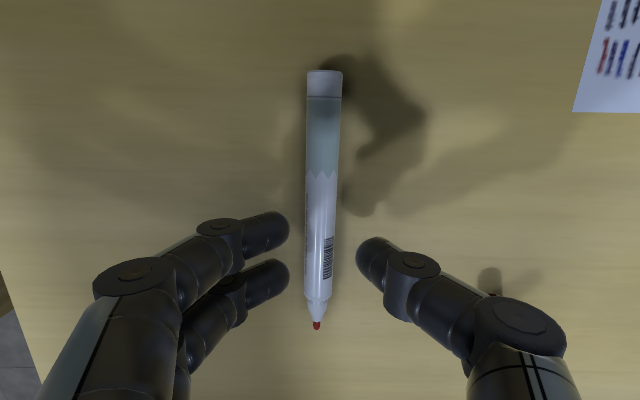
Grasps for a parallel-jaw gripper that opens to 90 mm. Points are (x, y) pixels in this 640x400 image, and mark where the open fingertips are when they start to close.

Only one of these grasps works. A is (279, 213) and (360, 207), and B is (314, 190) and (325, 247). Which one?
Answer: A

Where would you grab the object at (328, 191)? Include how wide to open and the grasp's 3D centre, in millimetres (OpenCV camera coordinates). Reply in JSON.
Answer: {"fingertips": [[282, 214], [355, 216]], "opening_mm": 37, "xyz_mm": [0, 8, 145]}

